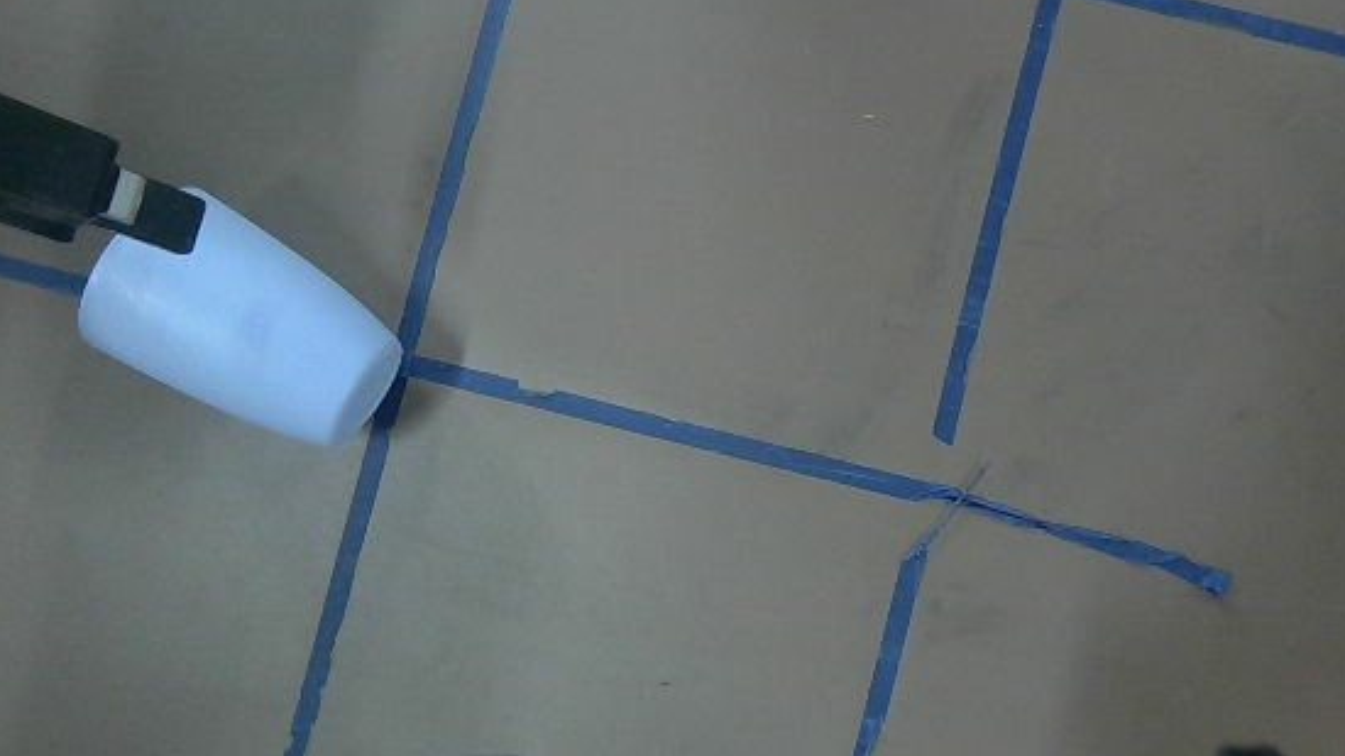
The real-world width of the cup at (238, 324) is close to 7 cm.
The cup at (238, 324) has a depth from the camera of 45 cm.
